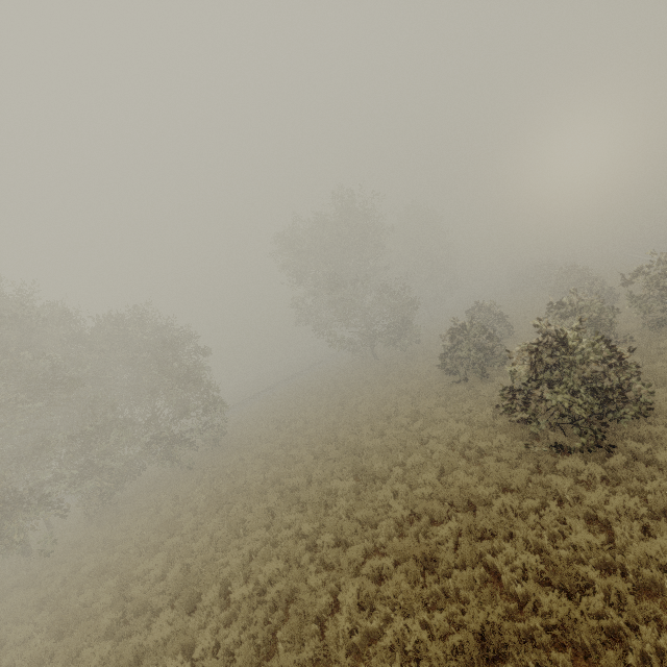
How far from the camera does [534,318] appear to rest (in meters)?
27.7

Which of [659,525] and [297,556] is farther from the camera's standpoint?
[297,556]

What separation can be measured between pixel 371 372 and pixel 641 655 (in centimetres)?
2693

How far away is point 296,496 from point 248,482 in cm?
406

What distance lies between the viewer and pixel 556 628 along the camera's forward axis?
5.64 metres

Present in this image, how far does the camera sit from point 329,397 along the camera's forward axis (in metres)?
28.3

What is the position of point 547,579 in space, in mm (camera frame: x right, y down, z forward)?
(4212, 4847, 6559)

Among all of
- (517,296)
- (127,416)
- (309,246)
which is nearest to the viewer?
(127,416)

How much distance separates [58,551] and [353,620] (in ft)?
60.7

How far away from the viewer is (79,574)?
13.6m

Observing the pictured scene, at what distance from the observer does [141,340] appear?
22.7 meters

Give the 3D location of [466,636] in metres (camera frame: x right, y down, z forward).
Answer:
(2.21, 5.02, 5.54)

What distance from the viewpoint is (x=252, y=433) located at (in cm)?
2697

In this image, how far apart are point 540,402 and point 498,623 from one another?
613 centimetres

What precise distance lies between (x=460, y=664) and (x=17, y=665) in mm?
12699

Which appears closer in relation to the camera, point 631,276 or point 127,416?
point 631,276

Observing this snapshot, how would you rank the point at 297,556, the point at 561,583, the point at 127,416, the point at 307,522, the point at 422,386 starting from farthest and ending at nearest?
the point at 127,416 → the point at 422,386 → the point at 307,522 → the point at 297,556 → the point at 561,583

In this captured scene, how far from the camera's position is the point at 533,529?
7594 mm

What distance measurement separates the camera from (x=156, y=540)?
14.0m

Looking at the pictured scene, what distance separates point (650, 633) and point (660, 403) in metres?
7.72

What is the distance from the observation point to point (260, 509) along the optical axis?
1299 centimetres

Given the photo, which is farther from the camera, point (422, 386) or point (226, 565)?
point (422, 386)
